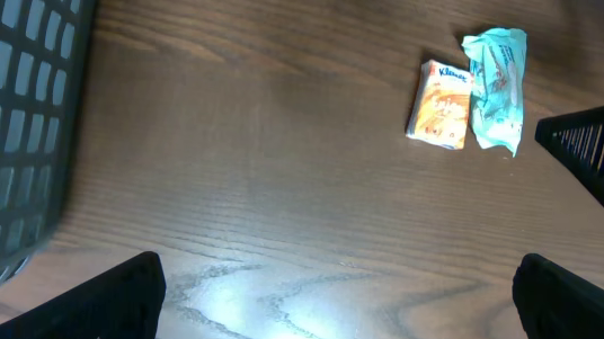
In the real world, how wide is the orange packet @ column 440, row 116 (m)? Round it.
0.05 m
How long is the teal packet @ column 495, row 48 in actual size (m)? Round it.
0.11 m
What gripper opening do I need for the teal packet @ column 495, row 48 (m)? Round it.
0.04 m
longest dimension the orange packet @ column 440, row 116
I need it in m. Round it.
0.07 m
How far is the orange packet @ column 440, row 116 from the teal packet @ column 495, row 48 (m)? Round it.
0.08 m
